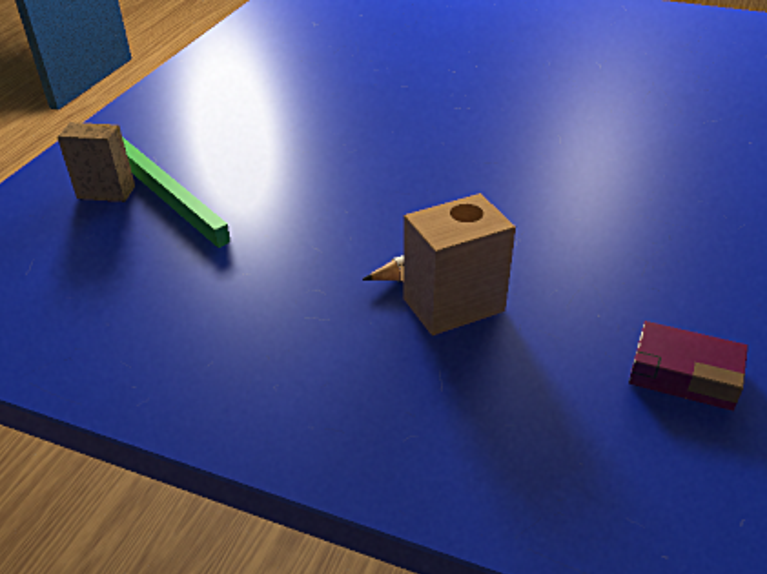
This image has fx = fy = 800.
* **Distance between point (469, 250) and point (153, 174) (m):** 0.322
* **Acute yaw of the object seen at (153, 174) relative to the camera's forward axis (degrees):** 39
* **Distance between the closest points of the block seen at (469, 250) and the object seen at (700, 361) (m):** 0.096
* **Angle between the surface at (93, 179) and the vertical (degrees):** 0
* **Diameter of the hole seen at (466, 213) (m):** 0.023
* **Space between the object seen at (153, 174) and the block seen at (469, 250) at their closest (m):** 0.159
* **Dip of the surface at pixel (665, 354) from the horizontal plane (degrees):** 0
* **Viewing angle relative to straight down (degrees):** 51
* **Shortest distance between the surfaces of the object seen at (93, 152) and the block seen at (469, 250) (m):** 0.279
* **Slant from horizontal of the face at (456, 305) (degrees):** 90
